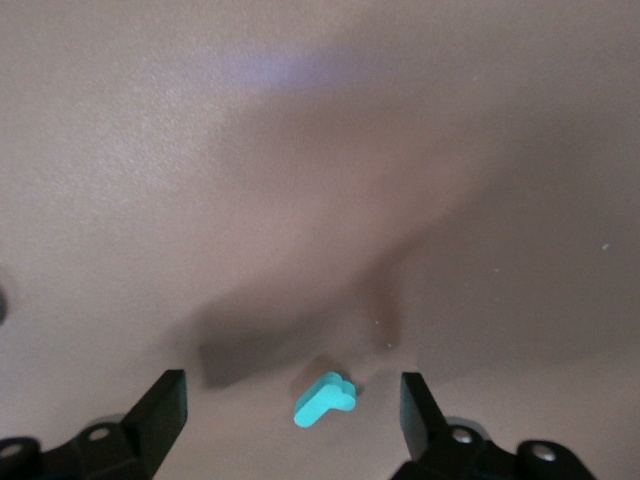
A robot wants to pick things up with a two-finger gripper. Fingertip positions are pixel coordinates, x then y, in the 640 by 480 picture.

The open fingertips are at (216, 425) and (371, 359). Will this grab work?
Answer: No

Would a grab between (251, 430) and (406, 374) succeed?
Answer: Yes

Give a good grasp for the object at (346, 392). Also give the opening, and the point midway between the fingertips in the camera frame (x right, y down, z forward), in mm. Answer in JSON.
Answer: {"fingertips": [[300, 348], [342, 439]], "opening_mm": 49, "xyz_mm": [0, 64, 161]}

